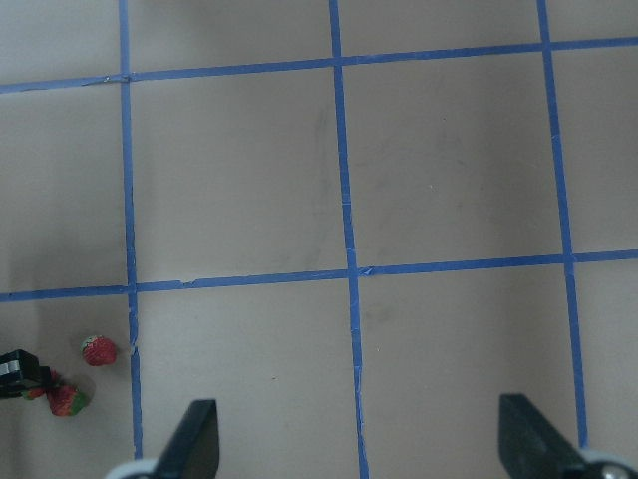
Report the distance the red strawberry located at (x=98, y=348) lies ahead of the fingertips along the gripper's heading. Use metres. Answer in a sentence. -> The along-axis distance from the fingertips to the red strawberry located at (x=98, y=348) works out to 0.310 m.
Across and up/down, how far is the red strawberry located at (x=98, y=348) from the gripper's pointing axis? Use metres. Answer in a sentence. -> The sideways and vertical offset from the gripper's axis to the red strawberry located at (x=98, y=348) is 0.246 m to the left and 0.087 m down.
